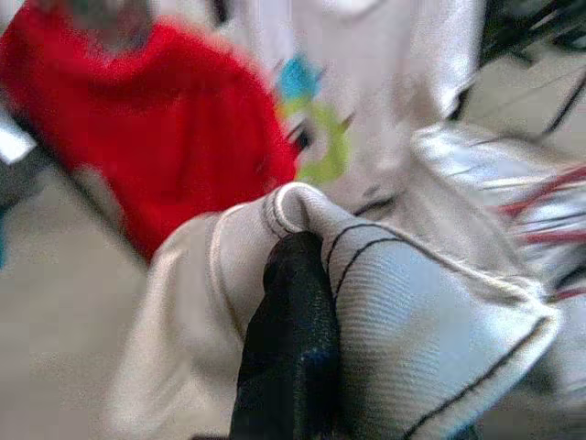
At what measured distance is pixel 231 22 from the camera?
59.1 cm

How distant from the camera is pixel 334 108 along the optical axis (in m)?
0.709

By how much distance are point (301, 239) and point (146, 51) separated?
38.9 centimetres

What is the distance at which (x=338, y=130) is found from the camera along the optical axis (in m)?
0.750

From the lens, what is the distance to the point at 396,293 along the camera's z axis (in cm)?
6.0

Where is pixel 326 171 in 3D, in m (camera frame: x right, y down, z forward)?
(0.070, -0.114, 0.840)

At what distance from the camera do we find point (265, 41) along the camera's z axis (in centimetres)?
61.7

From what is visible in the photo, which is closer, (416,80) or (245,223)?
(245,223)

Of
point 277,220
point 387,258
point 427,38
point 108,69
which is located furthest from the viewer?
point 427,38

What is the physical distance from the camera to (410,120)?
2.318 feet

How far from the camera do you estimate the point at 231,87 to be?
0.430 m

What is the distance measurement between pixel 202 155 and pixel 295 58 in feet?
0.833

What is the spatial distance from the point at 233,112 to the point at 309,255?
0.409 m

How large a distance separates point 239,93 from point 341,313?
1.362 ft

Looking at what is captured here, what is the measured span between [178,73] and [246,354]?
0.410 meters

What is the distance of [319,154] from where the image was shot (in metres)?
0.804

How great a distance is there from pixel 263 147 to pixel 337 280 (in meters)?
0.429

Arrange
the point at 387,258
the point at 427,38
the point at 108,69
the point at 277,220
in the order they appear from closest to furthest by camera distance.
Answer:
the point at 387,258 → the point at 277,220 → the point at 108,69 → the point at 427,38

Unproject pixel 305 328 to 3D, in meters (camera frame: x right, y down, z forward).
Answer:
(0.002, 0.017, 0.059)

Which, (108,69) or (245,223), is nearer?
(245,223)

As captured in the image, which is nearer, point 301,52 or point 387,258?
point 387,258

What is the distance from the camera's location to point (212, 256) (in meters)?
0.117

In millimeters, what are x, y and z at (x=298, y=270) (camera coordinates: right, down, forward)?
(1, 9, 72)
